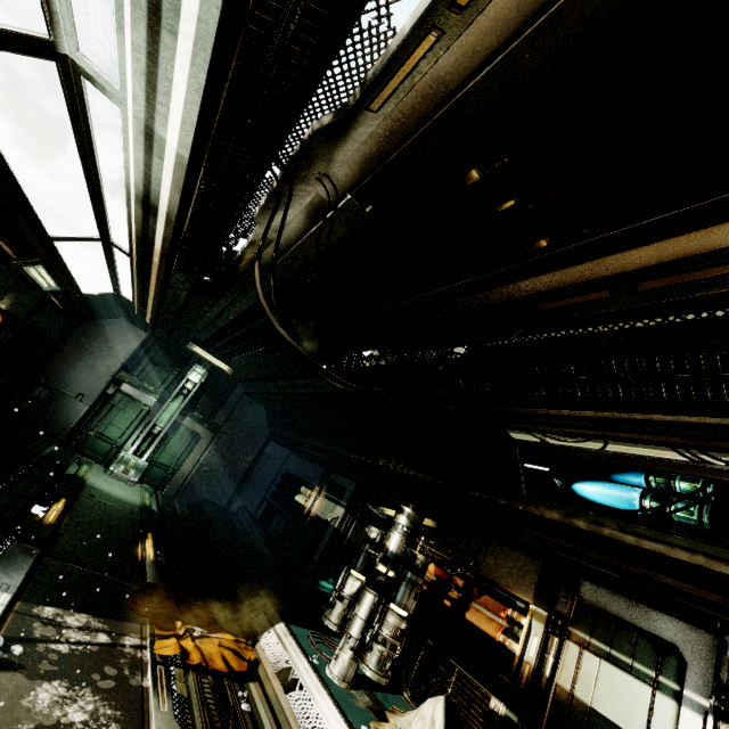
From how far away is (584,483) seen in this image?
14.8 feet

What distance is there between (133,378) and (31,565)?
8073mm

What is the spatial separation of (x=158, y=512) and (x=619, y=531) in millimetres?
10465

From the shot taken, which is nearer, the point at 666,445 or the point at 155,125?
the point at 155,125

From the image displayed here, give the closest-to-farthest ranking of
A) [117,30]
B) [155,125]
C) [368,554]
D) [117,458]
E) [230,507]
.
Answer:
[117,30] → [155,125] → [368,554] → [117,458] → [230,507]

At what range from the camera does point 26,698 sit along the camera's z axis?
2.90 m

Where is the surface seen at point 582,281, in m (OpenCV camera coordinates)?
(1.70, -0.64, 2.84)

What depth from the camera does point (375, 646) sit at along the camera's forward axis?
4.66 metres

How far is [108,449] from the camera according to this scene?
1117 cm

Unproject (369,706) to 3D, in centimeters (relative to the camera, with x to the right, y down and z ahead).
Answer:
(6, 434, 462)

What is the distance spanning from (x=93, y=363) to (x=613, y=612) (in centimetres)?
1339

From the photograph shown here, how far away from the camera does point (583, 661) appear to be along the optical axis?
4312 mm

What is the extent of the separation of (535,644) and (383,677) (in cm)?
202

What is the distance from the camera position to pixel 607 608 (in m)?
4.41

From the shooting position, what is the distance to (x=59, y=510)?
639 cm

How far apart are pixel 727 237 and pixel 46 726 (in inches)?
226

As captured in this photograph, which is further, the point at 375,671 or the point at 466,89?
the point at 375,671

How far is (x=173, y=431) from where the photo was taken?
12.1m

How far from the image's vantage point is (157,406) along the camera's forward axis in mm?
11898

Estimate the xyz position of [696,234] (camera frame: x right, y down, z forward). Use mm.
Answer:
(1970, -774, 2162)

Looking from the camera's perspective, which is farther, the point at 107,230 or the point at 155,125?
the point at 107,230

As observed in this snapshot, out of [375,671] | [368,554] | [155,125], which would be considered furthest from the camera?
[368,554]

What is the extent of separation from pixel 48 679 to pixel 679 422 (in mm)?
5581
